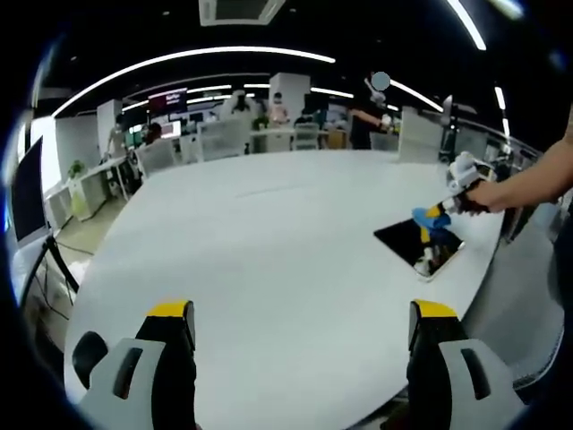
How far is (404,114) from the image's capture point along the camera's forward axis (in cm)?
95.7

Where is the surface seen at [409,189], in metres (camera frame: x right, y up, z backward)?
(0.463, 0.117, -0.668)

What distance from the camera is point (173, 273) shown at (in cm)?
26.6

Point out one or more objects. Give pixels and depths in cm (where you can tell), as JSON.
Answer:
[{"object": "white table", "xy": [268, 251], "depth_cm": 33.6}, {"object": "mirror", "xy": [420, 244]}]

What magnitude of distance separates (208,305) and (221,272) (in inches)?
2.61

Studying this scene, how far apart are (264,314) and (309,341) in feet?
0.223

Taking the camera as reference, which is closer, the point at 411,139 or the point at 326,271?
the point at 326,271

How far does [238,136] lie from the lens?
178.3 cm

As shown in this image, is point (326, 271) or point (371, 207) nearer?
point (326, 271)

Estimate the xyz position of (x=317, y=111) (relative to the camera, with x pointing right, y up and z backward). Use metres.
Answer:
(0.465, 2.337, -3.673)

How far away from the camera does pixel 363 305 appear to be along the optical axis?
9.23 inches

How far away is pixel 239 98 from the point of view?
78.26 inches

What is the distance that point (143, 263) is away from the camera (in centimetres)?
27.4

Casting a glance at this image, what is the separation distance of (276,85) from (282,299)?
6.181 metres

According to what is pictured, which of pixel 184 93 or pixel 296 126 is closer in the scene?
pixel 184 93

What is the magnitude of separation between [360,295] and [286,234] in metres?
0.194

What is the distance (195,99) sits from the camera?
14.015 ft

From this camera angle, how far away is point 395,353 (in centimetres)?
16.2
